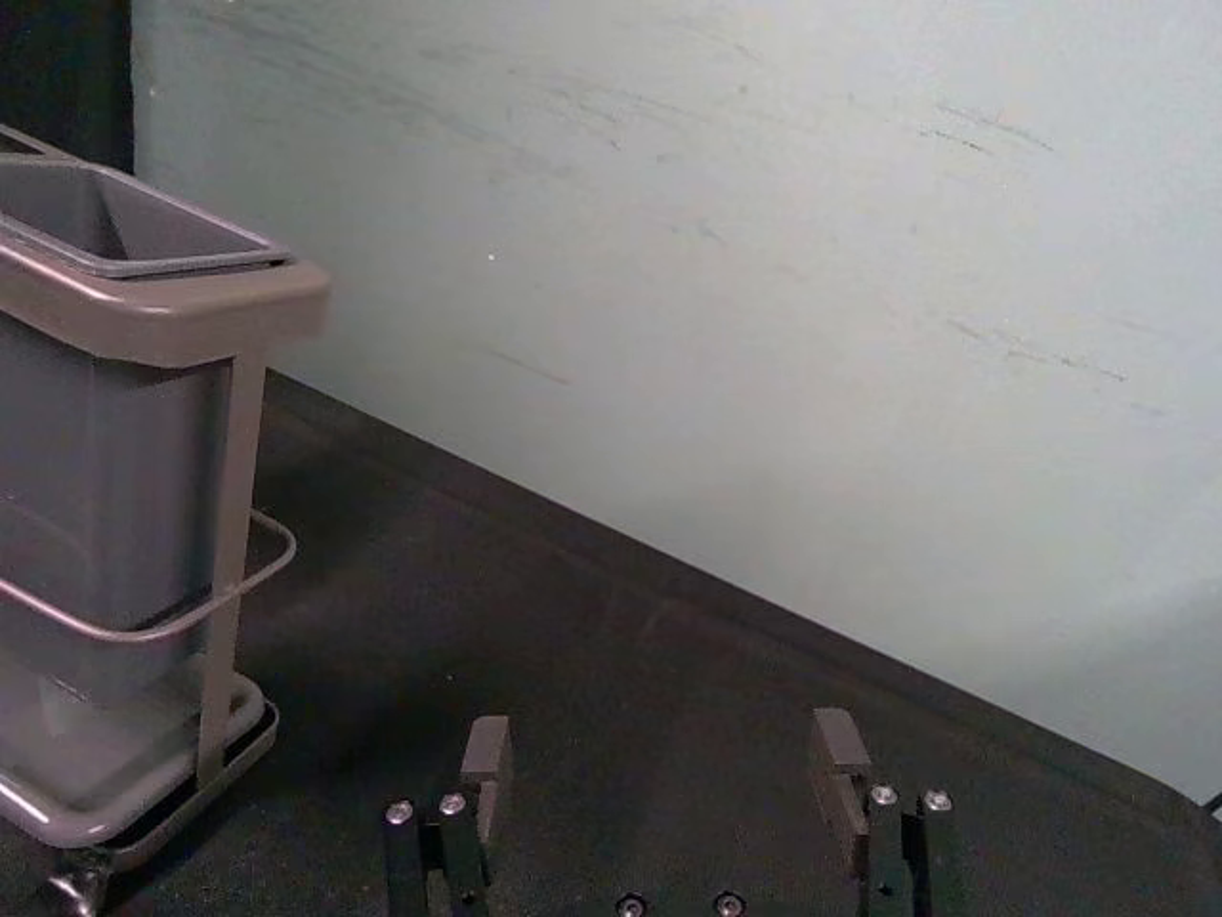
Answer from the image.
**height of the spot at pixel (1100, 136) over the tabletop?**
approximately 0.222 m

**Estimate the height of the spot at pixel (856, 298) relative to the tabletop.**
approximately 0.052 m

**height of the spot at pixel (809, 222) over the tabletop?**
approximately 0.093 m

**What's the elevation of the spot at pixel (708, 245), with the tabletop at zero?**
approximately 0.044 m

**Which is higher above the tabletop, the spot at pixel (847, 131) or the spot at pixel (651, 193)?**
the spot at pixel (847, 131)

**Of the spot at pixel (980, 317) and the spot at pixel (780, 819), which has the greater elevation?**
the spot at pixel (980, 317)

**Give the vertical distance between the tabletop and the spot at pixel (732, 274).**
approximately 0.030 m

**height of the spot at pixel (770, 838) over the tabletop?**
approximately 0.000 m

